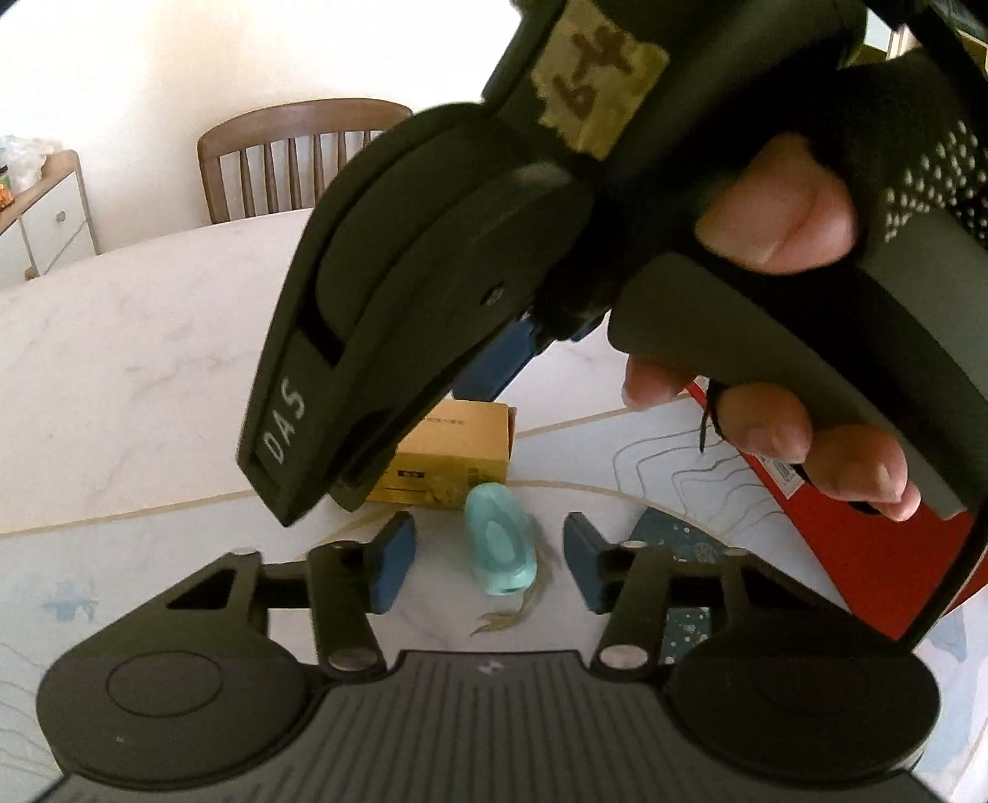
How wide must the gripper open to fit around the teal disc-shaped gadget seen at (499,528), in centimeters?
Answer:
2.0 centimeters
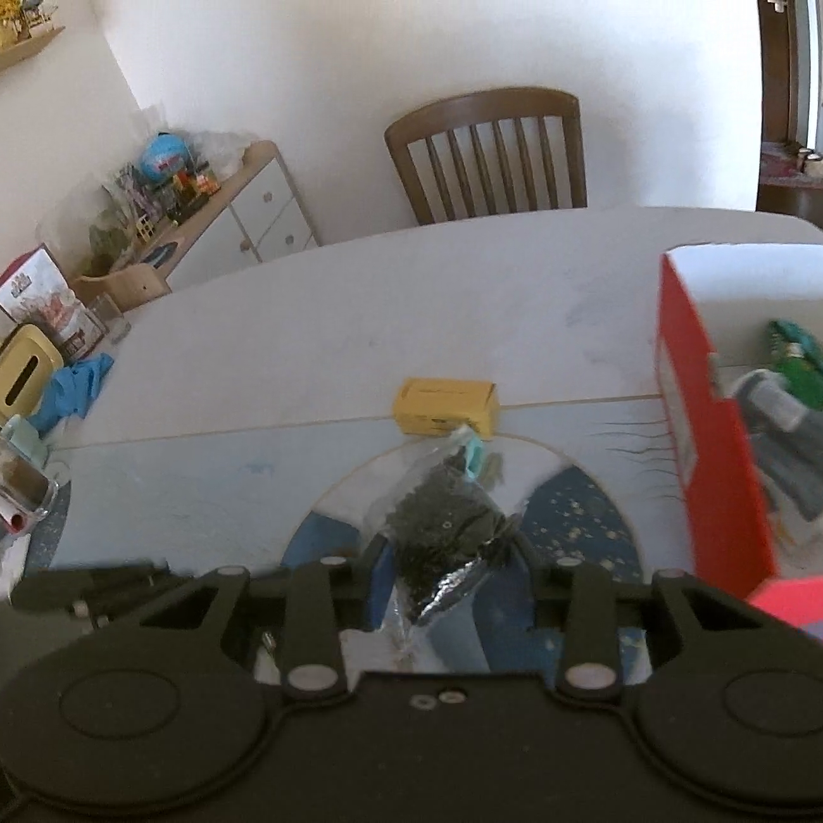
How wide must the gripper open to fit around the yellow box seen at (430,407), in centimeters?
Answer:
3.9 centimeters
